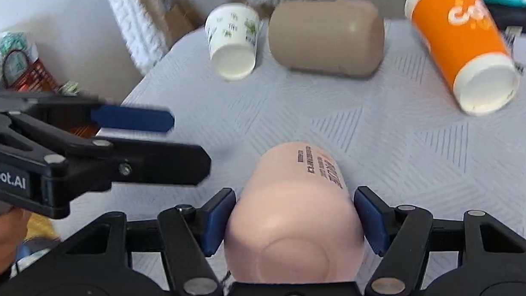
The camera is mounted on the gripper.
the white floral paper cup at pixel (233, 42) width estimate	6.0 centimeters
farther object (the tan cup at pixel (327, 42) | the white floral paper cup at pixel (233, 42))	the white floral paper cup
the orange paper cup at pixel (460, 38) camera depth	23.7 centimeters
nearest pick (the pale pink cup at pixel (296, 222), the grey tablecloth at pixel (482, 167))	the pale pink cup
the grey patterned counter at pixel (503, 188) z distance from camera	19.6 centimeters
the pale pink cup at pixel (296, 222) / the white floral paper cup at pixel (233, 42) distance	27.9 centimeters
